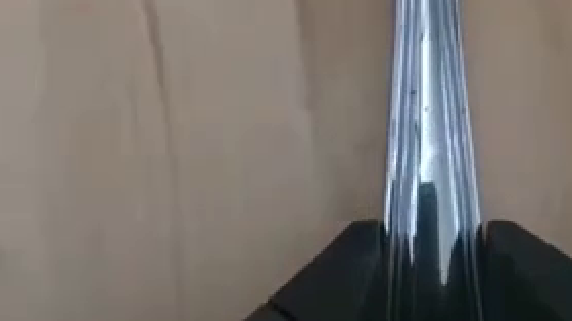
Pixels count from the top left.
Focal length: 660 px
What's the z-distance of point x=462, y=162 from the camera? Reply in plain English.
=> 9.7 centimeters or so.
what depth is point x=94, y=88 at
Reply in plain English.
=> Close to 10.8 centimeters.
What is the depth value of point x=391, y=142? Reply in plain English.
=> Roughly 9.9 centimeters.
